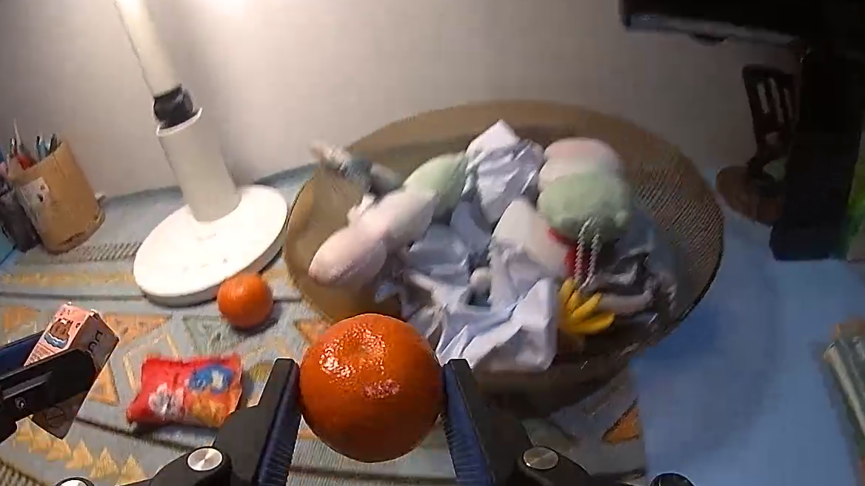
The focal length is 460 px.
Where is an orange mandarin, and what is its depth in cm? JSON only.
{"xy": [369, 386], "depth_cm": 10.5}
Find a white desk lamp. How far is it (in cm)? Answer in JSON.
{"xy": [212, 249], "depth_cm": 38.6}
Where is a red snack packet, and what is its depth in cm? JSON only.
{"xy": [186, 387], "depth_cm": 25.9}
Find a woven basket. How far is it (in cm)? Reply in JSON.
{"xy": [686, 203], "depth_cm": 23.9}
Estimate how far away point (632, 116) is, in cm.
34.9
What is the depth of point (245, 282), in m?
0.315
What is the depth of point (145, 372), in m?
0.286
